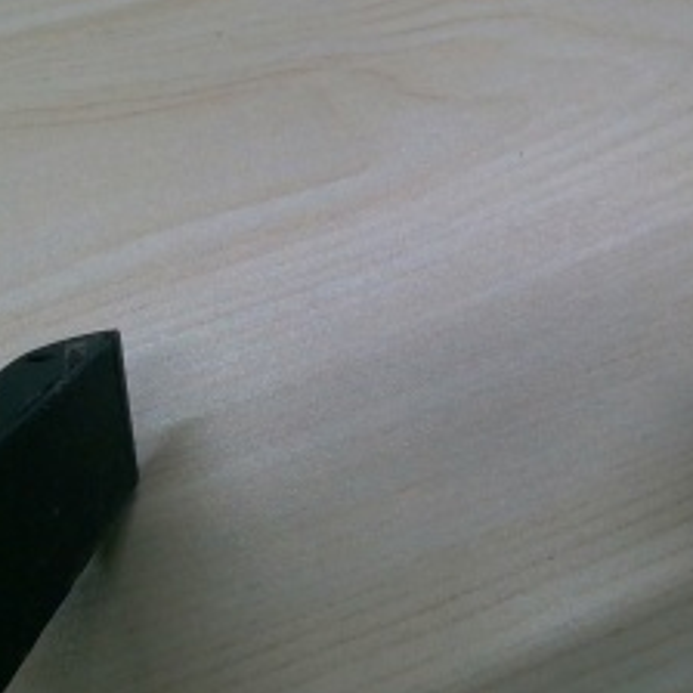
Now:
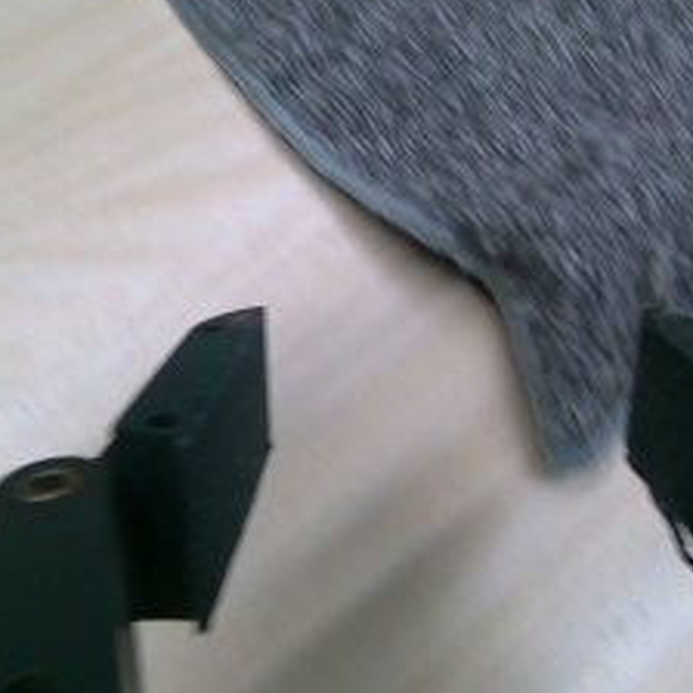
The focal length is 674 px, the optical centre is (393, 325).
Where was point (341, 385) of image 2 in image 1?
out of view
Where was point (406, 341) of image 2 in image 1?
out of view
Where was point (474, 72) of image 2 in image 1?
out of view
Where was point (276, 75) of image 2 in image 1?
out of view
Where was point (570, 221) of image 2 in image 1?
out of view
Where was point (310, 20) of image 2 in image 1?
out of view
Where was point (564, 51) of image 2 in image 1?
out of view
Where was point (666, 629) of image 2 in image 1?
out of view
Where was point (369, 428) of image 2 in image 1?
out of view
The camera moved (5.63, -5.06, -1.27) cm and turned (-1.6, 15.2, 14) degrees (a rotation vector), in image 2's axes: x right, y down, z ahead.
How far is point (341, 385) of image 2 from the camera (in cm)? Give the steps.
In image 1: out of view, so can't triangulate
Depth by eye ~ 14.7 cm
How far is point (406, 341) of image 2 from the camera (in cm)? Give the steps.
In image 1: out of view, so can't triangulate
Depth by eye ~ 15.4 cm
